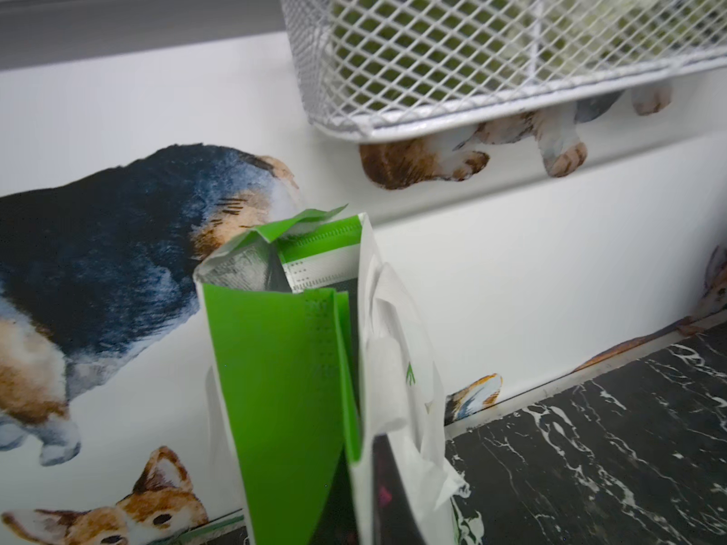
How far apart are the point at (588,443) and the point at (720,459) in real space, point to point?
[A] 0.106 m
[B] 0.722 m
[C] 0.382 m
[D] 0.201 m
Answer: [A] 0.106 m
From the camera, how far is the point at (493,445)?
[A] 0.598 m
[B] 0.328 m
Answer: [B] 0.328 m
Which is at a greater distance from the camera, the point at (720,459) or the point at (270,151)?
[A] the point at (720,459)
[B] the point at (270,151)
Answer: [A] the point at (720,459)
What's the depth to the point at (282,182)?
[A] 0.212 m
[B] 0.407 m
Answer: [A] 0.212 m
The point at (493,445) is how far from the point at (270,151)?
[A] 0.567 m
[B] 0.344 m
Answer: [B] 0.344 m
What is the depth value of the point at (486,301)?
[A] 0.311 m
[B] 0.752 m
[C] 0.484 m
Answer: [A] 0.311 m
depth of the point at (588,443)
[A] 0.628 m
[B] 0.312 m
[C] 1.263 m
[D] 2.541 m
Answer: [B] 0.312 m
Is the point at (694,473) nearer than 0.5 m to the camera or not?
[A] No
[B] Yes
Answer: [B] Yes
